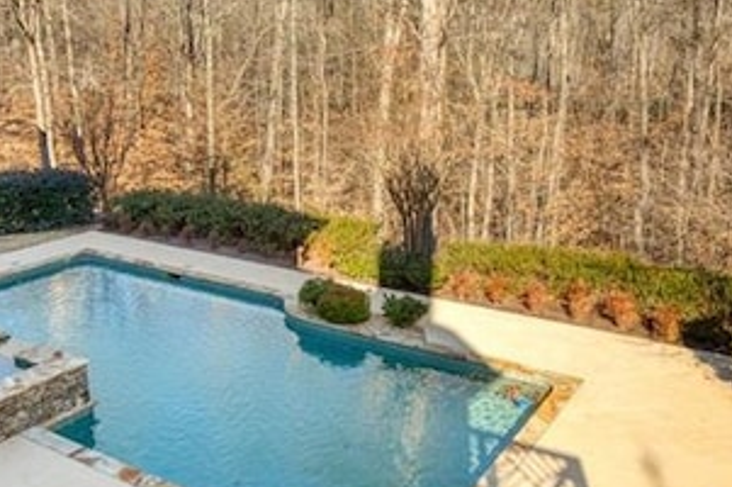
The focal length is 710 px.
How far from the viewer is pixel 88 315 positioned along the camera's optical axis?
1071cm

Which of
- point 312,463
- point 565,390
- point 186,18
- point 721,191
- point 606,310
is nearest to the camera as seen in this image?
point 312,463

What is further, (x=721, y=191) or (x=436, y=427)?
(x=721, y=191)

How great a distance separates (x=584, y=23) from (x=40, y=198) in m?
18.8

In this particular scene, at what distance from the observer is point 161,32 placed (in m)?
24.0

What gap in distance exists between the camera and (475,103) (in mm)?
16616

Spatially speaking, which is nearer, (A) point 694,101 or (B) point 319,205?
(A) point 694,101

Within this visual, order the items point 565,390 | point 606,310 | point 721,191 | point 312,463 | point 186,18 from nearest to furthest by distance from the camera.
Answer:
point 312,463
point 565,390
point 606,310
point 721,191
point 186,18

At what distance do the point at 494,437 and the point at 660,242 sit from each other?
9.58 m

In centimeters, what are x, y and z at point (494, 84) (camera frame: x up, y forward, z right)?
(366, 1710, 287)

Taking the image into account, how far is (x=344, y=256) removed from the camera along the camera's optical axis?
12.1 meters

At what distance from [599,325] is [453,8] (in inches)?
250

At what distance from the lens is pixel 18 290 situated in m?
11.6

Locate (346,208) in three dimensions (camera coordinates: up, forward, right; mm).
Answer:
(993, 20650, -660)

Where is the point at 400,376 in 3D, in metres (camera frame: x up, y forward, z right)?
(-1.68, 9.09, 0.38)

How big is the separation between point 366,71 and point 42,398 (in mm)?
18895

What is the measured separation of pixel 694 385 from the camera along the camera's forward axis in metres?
8.39

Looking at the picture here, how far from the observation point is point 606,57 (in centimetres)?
2610

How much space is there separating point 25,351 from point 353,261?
18.1ft

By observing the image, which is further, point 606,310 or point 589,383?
point 606,310

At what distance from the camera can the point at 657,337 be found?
976cm

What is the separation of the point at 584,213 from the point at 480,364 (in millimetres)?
10843

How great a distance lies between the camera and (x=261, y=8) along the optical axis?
21192mm
